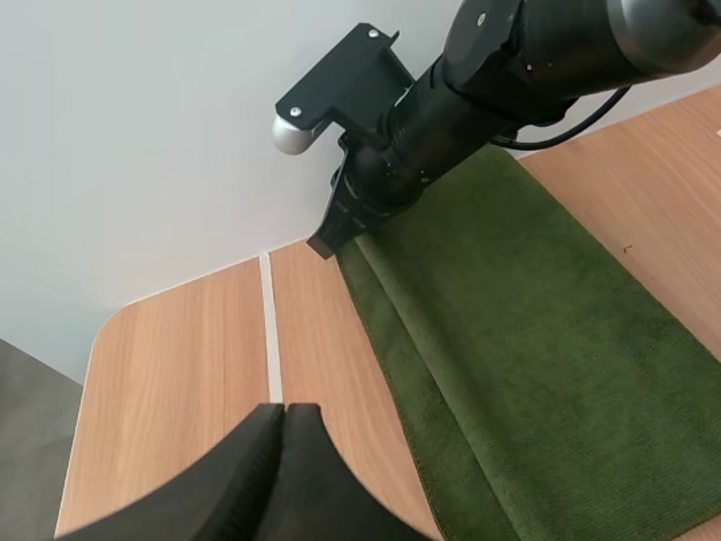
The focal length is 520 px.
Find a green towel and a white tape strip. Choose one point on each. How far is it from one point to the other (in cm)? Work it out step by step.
Green towel: pixel (577, 431), depth ≈ 35.4 cm
White tape strip: pixel (272, 342), depth ≈ 49.4 cm
Offset in the image plane ≈ 23.2 cm
Depth offset = 49.4 − 35.4 = 14.0 cm
Total distance = √(offset in the image plane² + depth offset²) = √(23.2² + 14.0²) = 27.1 cm
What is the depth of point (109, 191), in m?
0.479
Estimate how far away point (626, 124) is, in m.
0.499
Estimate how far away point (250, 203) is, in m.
0.518
